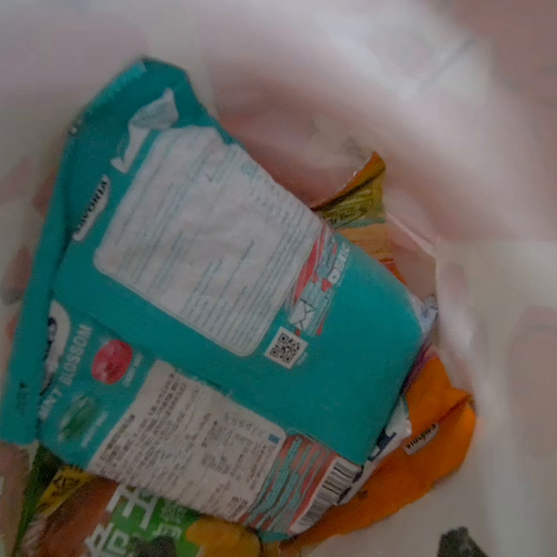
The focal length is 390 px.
Which vertical direction in the image should the gripper move in to line up with the teal packet at pixel 225,315?
=> up
Measured against the teal packet at pixel 225,315, does the orange packet at pixel 427,459 sit left or right in the frame?
=> right
If the green-and-red packet at pixel 110,517 stays put, which way does the orange packet at pixel 427,459 go to reach it, right or left?
=> left
If the robot picked up the teal packet at pixel 225,315, which way would it have to carry it in the image to reach the orange packet at pixel 427,459, down or up?
=> down
